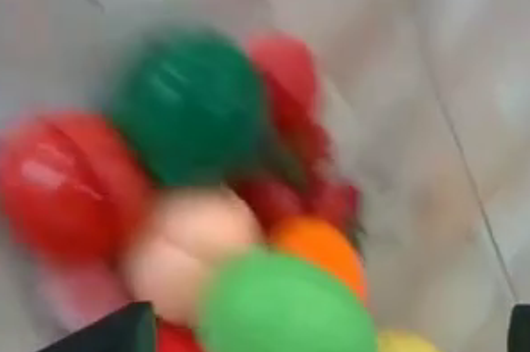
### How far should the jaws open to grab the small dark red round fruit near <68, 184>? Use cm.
Roughly 4.6 cm.

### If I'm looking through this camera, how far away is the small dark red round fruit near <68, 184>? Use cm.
I'd estimate 18.9 cm.

